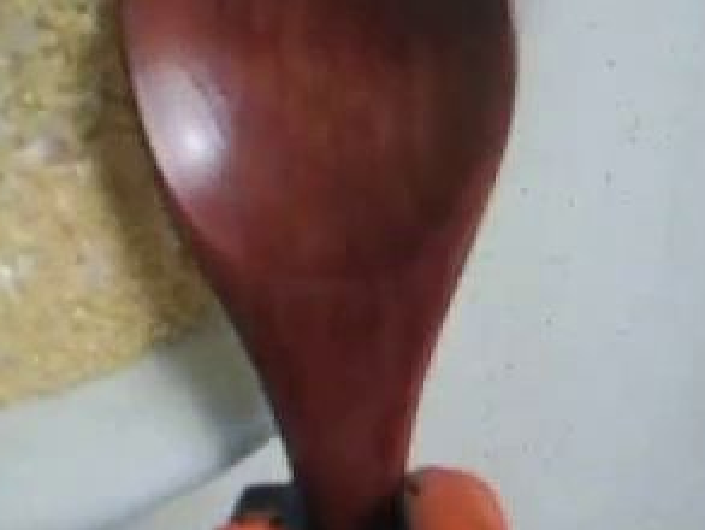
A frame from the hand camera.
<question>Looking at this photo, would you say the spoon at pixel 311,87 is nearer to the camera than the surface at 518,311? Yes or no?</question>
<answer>yes</answer>
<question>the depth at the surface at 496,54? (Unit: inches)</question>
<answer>4 inches</answer>
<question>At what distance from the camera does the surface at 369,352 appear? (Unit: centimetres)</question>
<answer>11 centimetres</answer>
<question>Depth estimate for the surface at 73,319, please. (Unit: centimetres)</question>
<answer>12 centimetres</answer>
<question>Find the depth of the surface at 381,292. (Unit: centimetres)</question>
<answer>11 centimetres</answer>
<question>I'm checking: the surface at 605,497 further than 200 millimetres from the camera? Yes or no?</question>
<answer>yes</answer>
